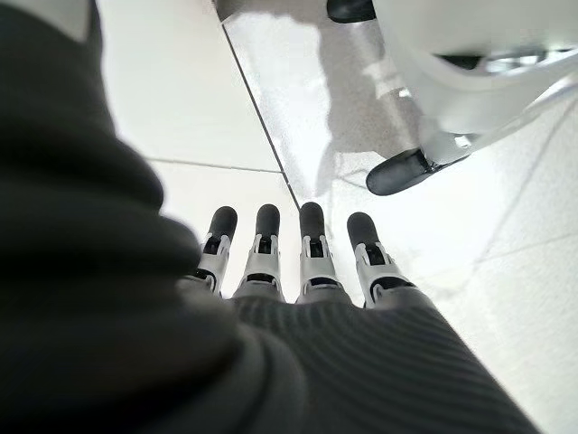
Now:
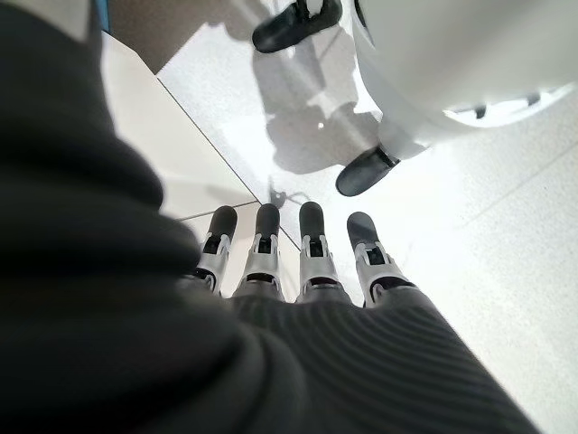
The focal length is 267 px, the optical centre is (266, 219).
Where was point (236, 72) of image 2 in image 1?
[301, 35]
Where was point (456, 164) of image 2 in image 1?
[503, 192]
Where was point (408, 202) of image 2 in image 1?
[436, 216]
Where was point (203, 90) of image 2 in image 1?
[264, 47]
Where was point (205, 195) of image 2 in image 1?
[226, 148]
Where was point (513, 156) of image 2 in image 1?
[568, 202]
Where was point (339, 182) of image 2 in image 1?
[369, 179]
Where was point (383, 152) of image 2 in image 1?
[423, 155]
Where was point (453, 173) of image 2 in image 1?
[496, 201]
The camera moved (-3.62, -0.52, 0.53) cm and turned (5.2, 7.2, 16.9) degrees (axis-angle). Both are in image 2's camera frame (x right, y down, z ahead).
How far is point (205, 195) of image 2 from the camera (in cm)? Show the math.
Same point in image 1: (226, 148)
Lens distortion: small
Corrected for the turn = (226, 148) rotated by (-5.2, -7.2, -16.9) degrees = (176, 191)
Disparity in x = 176 − 205 = -29 px
Pixels from centre = 176 − 266 = -90 px
Depth = (focal length × move right − pixels from centre × move ahead) ÷ disparity = (267 × (-3.62) − (-90) × 0.53) ÷ (-29) = (-966.54 − (-47.7)) ÷ (-29) = -918.84 ÷ (-29) = 31.7 cm
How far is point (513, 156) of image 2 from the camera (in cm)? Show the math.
Same point in image 1: (568, 202)
Lens distortion: too large to triangulate
Depth ≈ 47.6 cm
